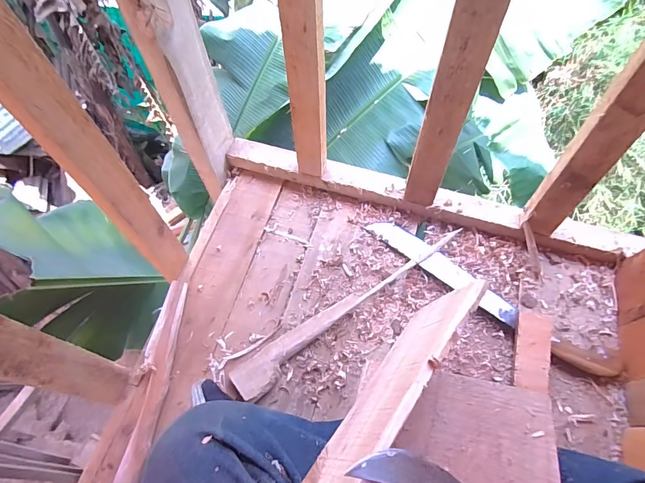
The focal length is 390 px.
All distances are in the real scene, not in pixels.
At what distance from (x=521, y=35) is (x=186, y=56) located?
4.479 ft

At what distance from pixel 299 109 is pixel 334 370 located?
0.39 m

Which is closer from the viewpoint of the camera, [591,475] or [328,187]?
[591,475]

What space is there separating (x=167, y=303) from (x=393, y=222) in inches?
15.94

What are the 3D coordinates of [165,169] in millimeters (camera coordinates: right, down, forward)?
(-677, -311, 1683)

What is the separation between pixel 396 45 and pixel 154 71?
1.02 metres

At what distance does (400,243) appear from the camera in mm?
668

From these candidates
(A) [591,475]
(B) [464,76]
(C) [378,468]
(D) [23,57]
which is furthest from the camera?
(B) [464,76]

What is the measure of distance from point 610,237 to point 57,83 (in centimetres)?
79.4

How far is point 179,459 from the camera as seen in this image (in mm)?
339

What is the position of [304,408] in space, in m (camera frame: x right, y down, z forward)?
(-0.026, 0.244, 0.569)

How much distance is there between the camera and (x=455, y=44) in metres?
0.42

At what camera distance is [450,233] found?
671 millimetres

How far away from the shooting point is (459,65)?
0.44m

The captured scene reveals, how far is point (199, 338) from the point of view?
24.46 inches

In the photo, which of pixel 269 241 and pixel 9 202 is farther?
pixel 9 202

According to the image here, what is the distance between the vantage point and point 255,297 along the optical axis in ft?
2.12

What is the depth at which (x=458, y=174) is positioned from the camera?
187.1 centimetres

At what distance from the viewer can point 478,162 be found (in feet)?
6.66

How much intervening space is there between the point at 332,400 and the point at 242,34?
4.232 ft

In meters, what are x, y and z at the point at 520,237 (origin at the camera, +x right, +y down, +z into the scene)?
(0.344, -0.007, 0.659)

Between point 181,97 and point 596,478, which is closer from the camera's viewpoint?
point 596,478

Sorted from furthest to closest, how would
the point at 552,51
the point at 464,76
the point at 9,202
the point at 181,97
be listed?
1. the point at 552,51
2. the point at 9,202
3. the point at 181,97
4. the point at 464,76
